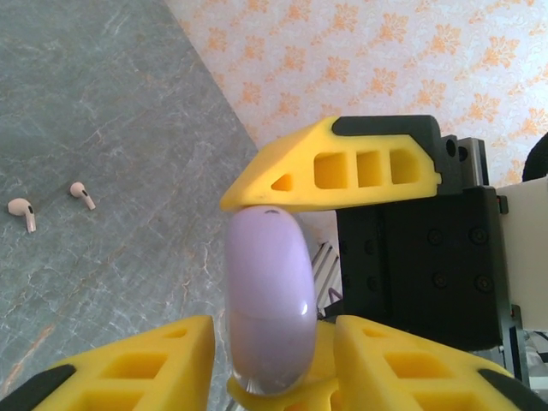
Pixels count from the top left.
Q1. At which pixel can you see the tabletop, and how far away, in meters? (Use "n/a" if it's out of view.)
A1. column 103, row 103, 0.447 meters

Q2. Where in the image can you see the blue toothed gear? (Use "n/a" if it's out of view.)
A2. n/a

Q3. Please determine whether the lavender charging case is closer to the camera than the point at column 105, row 312. (Use "n/a" if it's out of view.)
A3. Yes

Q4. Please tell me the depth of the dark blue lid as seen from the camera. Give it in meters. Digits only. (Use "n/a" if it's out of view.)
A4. n/a

